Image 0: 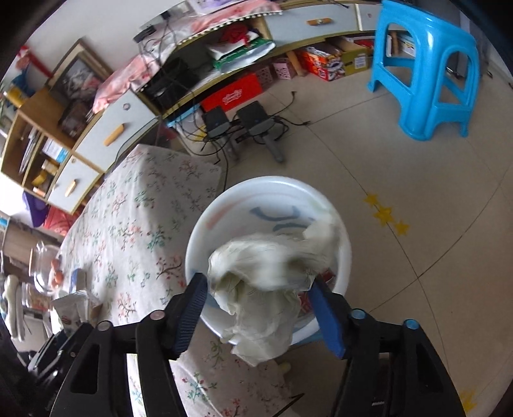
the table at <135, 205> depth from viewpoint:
0.288 metres
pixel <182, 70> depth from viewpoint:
0.532 metres
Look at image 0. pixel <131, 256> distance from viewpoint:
0.251 metres
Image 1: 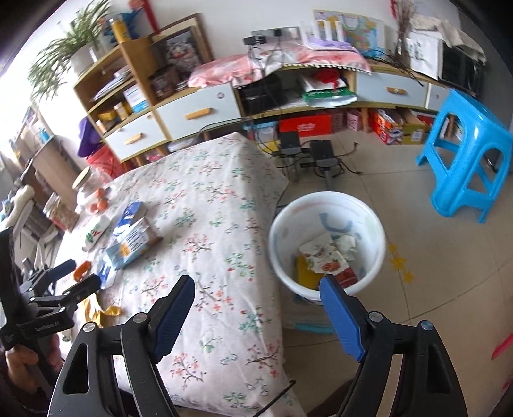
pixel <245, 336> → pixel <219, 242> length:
0.153 metres
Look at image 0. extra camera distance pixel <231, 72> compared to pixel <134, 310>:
0.369 metres
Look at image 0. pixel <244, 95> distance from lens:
0.765 metres
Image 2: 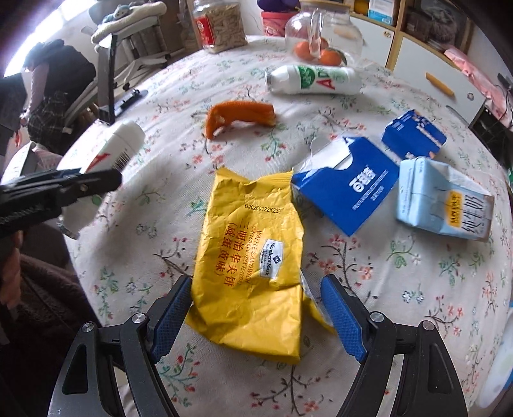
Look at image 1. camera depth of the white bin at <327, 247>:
0.394 metres
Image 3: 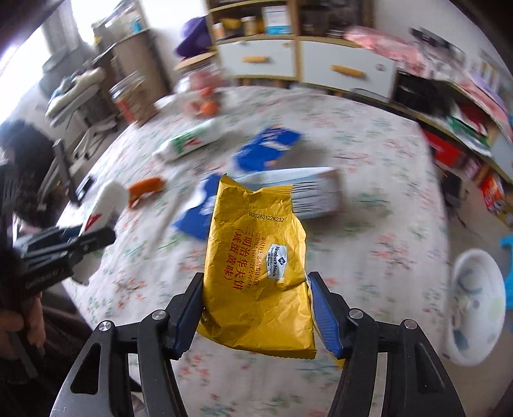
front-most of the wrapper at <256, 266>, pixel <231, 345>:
pixel <231, 345>
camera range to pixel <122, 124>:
1.212 metres
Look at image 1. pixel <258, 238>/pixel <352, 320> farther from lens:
pixel <258, 238>
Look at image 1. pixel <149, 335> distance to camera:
0.063 metres
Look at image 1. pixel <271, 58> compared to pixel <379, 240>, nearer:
pixel <379, 240>
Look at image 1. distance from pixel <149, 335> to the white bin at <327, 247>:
0.382 metres
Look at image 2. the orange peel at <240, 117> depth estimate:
0.161 metres
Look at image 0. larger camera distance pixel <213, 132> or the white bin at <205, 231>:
pixel <213, 132>
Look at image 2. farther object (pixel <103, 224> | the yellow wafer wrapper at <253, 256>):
pixel <103, 224>
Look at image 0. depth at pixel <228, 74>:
0.595 metres
